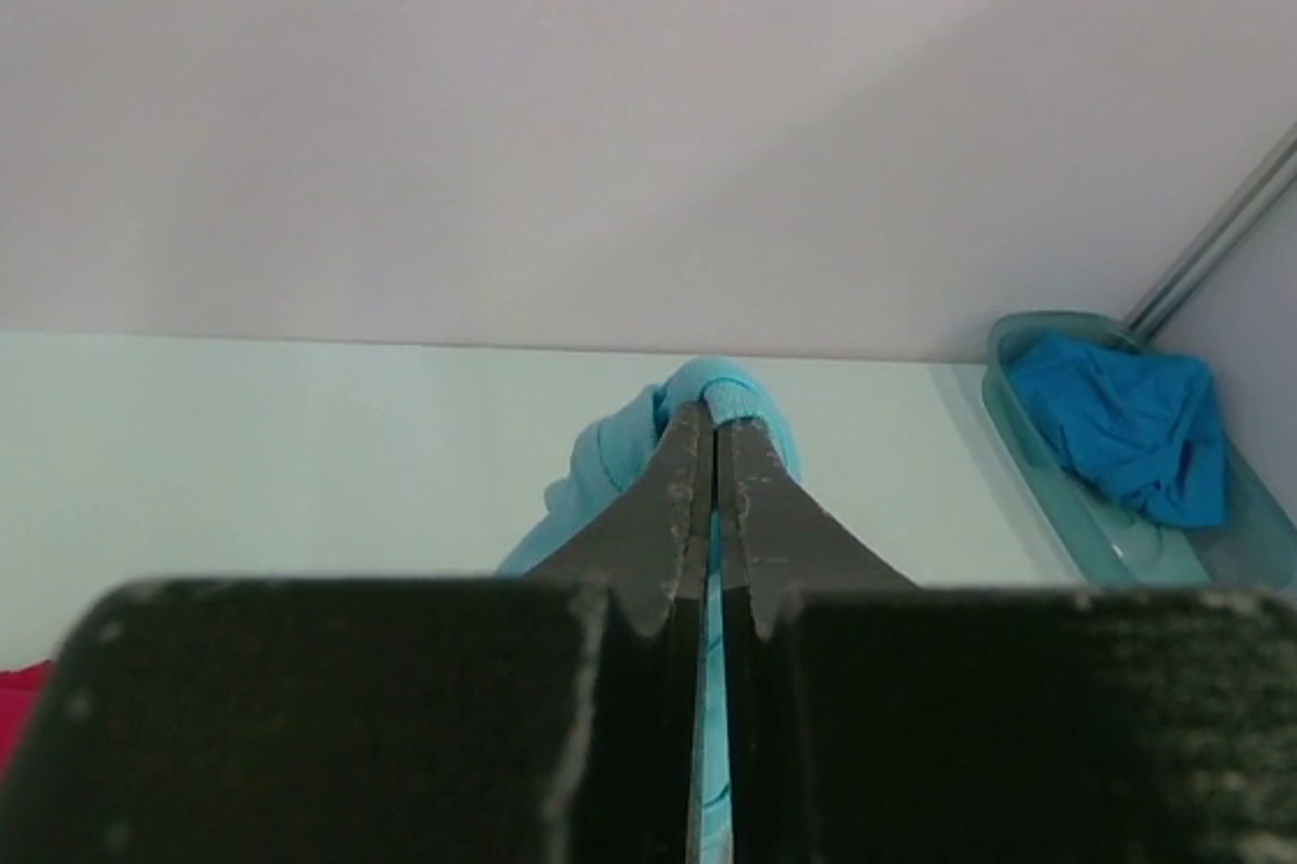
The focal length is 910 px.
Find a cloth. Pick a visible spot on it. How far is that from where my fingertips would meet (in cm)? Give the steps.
Where the fingertips would meet: at (714, 422), depth ≈ 14.9 cm
Cloth: at (1131, 422), depth ≈ 96.9 cm
Forward = object depth - fingertip depth = 96.9 - 14.9 = 82.0 cm
Right of the fingertips ≈ 43.8 cm
Down from the fingertips ≈ 9.8 cm
Straight-line distance = √(forward² + right² + down²) = √(82.0² + 43.8² + 9.8²) = 93.5 cm
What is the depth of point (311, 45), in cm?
58.1
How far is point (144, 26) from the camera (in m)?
0.546
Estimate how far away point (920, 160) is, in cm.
79.4
